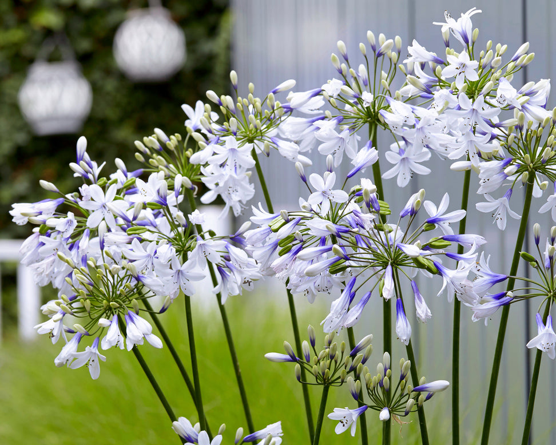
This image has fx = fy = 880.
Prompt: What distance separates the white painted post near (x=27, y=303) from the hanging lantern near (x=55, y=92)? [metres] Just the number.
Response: 0.81

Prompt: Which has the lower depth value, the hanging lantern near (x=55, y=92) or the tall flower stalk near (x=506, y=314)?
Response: tall flower stalk

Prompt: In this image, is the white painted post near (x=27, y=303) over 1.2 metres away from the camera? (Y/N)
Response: Y

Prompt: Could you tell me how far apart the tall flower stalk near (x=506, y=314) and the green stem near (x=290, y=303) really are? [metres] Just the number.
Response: 0.28

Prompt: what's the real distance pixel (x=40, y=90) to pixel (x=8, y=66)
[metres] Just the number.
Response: 0.44

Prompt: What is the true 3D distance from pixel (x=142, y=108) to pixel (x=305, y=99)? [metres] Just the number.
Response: 2.55

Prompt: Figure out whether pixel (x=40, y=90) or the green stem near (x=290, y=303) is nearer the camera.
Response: green stem near (x=290, y=303)

